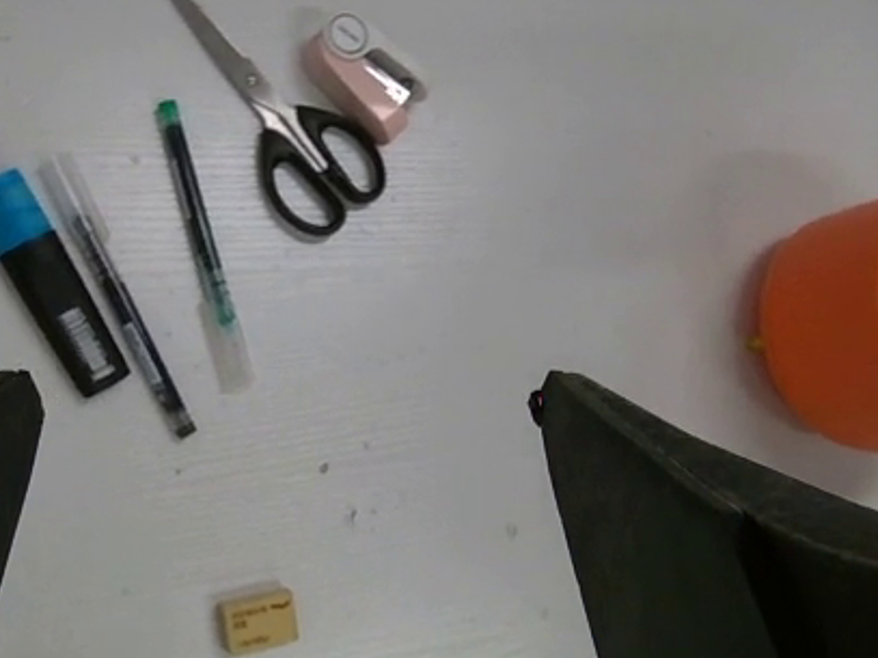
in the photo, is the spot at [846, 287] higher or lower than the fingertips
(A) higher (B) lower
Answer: (A)
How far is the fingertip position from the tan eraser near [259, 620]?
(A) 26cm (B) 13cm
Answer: (A)
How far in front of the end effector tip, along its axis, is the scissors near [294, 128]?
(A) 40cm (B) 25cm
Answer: (B)
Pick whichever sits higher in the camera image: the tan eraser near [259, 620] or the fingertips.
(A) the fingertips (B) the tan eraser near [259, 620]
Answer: (A)
